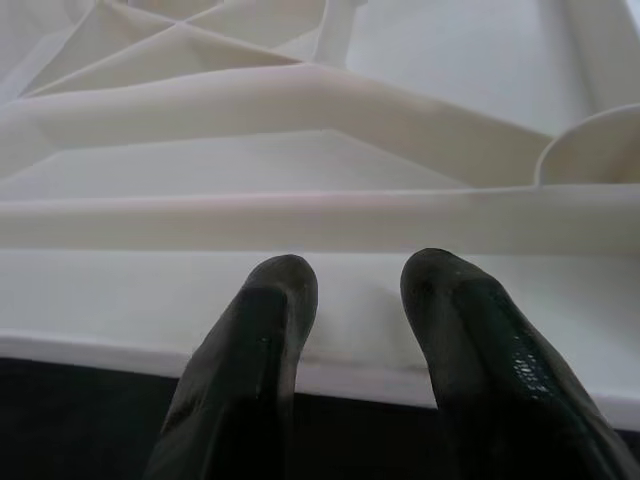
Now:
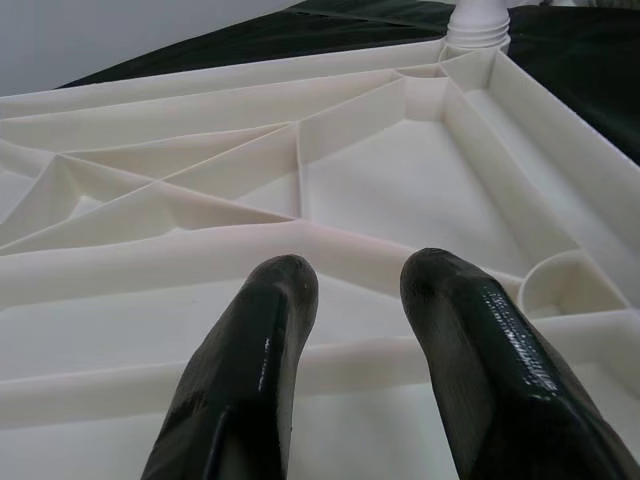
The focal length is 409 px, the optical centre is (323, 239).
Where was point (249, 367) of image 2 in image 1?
on the gripper
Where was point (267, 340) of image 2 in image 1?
on the gripper
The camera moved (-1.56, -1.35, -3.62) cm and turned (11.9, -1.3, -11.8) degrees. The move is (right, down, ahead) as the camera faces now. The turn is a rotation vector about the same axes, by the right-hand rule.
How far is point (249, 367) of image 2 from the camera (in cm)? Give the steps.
Match in image 1: it moves with the camera, so can't triangulate
Estimated depth ≈ 5.9 cm
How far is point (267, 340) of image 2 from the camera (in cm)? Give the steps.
Match in image 1: it moves with the camera, so can't triangulate
Estimated depth ≈ 6.2 cm
